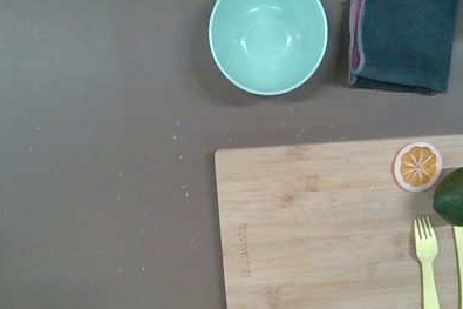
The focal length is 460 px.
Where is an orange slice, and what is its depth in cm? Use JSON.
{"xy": [417, 165], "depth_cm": 52.5}
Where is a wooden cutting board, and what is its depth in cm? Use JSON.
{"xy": [315, 217], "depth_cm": 54.0}
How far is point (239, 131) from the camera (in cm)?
53.0
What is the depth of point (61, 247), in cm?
55.5
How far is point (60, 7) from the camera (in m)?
0.50
